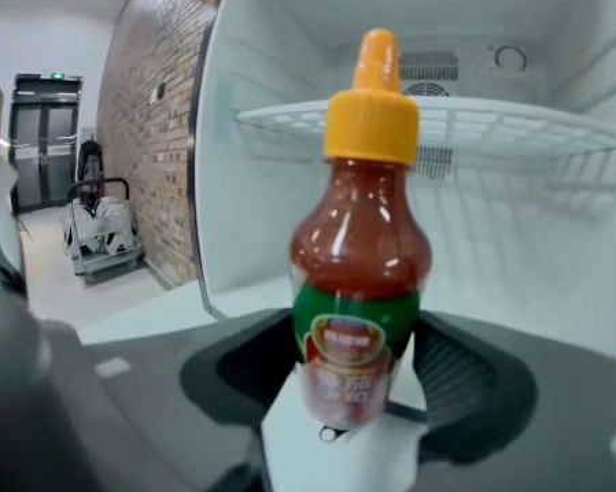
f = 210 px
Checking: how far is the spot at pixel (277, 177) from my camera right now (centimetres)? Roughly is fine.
28 cm

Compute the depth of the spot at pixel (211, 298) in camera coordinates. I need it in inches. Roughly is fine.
10 in

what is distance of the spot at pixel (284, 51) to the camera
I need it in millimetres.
209 mm

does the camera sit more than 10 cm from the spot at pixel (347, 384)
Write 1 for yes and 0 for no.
0

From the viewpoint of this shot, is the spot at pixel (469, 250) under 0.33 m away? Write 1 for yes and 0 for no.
1

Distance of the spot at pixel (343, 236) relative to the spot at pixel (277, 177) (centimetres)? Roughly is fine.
24 cm

